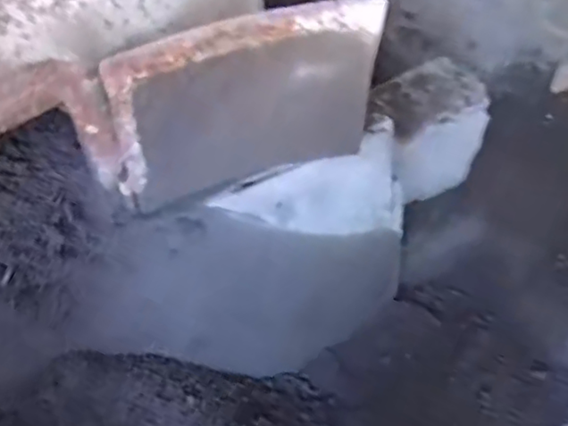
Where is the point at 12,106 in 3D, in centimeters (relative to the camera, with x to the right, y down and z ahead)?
(-32.7, -12.8, 76.0)

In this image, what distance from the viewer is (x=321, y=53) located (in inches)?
36.25

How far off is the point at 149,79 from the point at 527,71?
1.33 meters

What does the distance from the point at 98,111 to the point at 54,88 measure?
0.244ft

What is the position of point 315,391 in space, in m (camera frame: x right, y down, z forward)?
(0.068, 0.385, 1.387)

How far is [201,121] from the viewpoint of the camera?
967 mm

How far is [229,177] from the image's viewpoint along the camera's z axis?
1.08 m

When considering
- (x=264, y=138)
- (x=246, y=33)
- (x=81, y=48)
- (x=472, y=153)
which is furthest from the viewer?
(x=472, y=153)

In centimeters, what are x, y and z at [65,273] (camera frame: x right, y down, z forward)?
(-33.9, 9.4, 98.6)

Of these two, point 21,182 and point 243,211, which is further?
point 243,211

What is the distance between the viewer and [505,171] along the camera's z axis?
6.010 ft

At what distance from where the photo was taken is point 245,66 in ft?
2.98

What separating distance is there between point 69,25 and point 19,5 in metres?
0.07

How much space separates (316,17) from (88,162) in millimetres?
385

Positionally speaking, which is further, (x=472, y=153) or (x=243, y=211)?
(x=472, y=153)

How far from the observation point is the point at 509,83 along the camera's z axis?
1837mm

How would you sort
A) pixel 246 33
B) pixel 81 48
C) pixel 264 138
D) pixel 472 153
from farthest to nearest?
pixel 472 153, pixel 264 138, pixel 246 33, pixel 81 48

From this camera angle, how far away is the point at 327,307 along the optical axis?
136.8cm

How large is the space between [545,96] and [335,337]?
91.2 cm

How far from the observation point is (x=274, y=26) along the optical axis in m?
0.87

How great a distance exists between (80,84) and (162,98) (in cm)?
12.6

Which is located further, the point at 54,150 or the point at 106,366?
the point at 106,366

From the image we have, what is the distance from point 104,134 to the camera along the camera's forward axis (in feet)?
2.88
